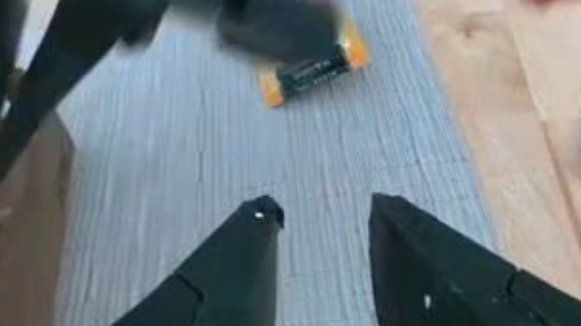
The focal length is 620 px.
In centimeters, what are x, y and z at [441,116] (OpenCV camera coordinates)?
(8.2, -2.6, 34.1)

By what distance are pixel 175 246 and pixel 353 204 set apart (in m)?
0.090

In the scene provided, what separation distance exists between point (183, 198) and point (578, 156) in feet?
0.653

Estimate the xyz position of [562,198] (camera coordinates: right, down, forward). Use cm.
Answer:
(12.7, 1.6, 29.9)

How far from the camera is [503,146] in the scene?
0.323 m

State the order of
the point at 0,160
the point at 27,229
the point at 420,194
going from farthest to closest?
the point at 420,194
the point at 27,229
the point at 0,160

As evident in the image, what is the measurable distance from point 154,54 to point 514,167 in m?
0.233

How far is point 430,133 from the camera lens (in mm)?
334

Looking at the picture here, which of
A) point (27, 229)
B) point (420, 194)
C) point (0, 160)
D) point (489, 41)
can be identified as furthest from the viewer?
point (489, 41)

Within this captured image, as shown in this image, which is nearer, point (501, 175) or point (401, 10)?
point (501, 175)

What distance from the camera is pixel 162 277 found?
11.66 inches

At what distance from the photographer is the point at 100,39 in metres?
0.183

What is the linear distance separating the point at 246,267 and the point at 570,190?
26.2 centimetres

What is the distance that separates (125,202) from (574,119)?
0.782ft

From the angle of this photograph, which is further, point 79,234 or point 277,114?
point 277,114

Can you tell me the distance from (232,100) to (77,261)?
127 millimetres

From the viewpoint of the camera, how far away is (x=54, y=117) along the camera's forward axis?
334 mm

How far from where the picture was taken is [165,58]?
40.2 cm

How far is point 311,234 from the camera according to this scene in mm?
302

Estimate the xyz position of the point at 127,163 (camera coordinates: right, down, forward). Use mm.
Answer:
(-92, 0, 345)

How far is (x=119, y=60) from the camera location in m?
0.405

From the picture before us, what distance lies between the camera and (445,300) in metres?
0.074
